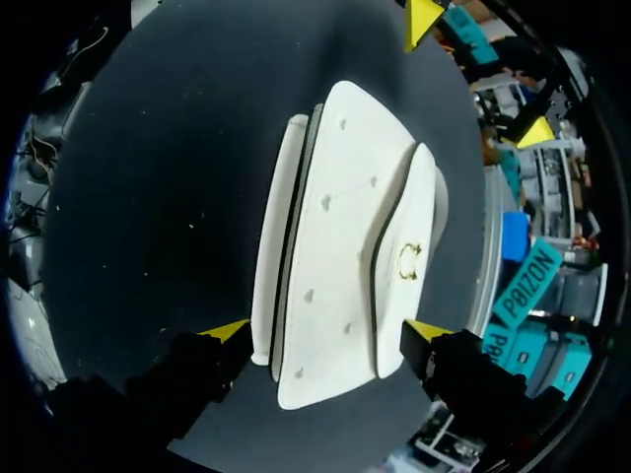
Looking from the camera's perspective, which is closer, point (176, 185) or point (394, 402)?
point (176, 185)

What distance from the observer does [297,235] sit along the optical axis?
0.093m

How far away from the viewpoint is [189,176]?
0.109m

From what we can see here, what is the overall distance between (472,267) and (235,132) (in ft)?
1.556

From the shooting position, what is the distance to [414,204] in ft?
0.467

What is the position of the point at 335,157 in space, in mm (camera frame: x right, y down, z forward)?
(5, -45, 100)

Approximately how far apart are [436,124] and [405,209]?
0.242m

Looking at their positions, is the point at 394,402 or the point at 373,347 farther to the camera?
the point at 394,402

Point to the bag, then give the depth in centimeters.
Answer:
[345,256], 11.1 centimeters

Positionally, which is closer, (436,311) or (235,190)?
(235,190)

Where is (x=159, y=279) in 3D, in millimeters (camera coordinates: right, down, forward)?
(-108, 22, 102)

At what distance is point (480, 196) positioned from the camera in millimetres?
383

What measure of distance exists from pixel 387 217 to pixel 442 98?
35.4 cm

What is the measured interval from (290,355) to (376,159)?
12.2cm

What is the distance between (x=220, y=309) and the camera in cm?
12.6

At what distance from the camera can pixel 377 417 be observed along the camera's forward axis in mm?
248

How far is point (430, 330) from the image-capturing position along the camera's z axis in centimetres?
8.9

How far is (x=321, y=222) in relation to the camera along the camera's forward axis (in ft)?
0.328
